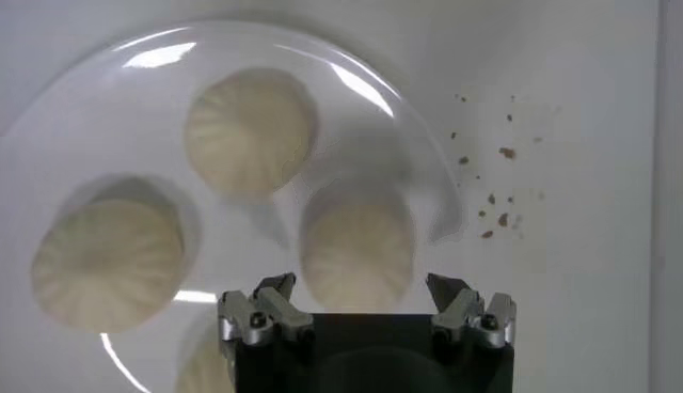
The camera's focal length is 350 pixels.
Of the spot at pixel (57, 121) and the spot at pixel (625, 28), the spot at pixel (57, 121) is higher.
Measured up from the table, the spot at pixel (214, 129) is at 1.8 centimetres.
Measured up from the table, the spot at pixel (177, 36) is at 2.7 centimetres.
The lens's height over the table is 26.4 centimetres.
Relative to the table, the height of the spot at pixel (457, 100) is 0.0 centimetres.
